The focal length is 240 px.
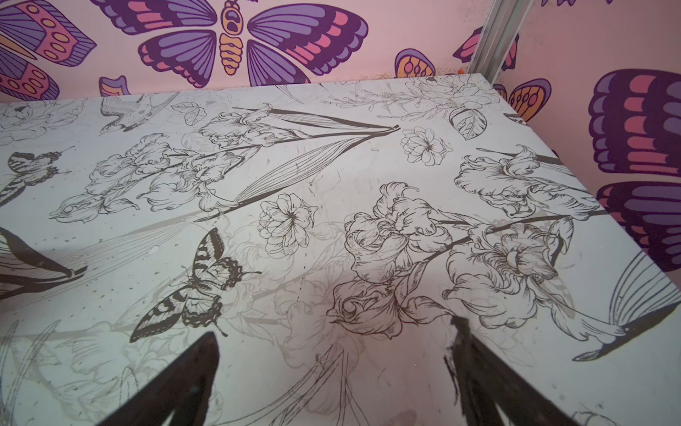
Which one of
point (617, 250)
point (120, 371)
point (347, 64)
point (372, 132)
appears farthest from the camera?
point (347, 64)

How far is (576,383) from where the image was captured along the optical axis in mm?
146

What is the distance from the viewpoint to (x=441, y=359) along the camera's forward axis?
0.507 ft

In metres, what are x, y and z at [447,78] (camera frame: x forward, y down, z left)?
(0.368, -0.186, -0.174)

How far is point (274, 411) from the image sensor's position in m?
0.141

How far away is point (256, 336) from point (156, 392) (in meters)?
0.105

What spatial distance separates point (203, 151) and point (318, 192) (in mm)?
152

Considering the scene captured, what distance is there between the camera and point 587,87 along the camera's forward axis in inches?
10.33

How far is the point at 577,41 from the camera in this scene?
26.9cm

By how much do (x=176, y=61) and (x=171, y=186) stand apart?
23.7 centimetres

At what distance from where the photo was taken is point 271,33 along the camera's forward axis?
0.354 m

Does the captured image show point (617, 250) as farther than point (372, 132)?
No

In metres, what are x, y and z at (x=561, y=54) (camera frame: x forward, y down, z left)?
(0.288, -0.173, -0.274)

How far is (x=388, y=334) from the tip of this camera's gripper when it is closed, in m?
0.083

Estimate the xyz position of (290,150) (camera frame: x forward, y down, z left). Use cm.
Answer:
(27.9, -6.3, 5.1)

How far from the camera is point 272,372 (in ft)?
0.502

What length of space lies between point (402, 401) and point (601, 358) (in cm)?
13.2

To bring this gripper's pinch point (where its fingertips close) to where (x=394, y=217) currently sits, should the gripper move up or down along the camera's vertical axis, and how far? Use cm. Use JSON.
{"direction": "up", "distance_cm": 4.3}

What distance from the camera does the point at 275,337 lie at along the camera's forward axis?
0.165 metres

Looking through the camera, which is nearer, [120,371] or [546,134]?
[120,371]

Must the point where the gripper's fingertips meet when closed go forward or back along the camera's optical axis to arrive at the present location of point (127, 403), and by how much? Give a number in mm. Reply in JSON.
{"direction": "back", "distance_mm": 32}

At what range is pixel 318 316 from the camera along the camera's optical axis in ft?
0.564

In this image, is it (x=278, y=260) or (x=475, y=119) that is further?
(x=475, y=119)

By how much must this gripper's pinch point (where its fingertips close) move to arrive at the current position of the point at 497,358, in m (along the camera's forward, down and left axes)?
(-0.018, -0.006, -0.052)

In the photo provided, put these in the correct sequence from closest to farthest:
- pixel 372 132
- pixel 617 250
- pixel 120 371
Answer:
pixel 120 371
pixel 617 250
pixel 372 132

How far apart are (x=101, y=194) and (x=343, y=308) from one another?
26.7cm

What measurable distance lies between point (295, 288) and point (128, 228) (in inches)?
6.65
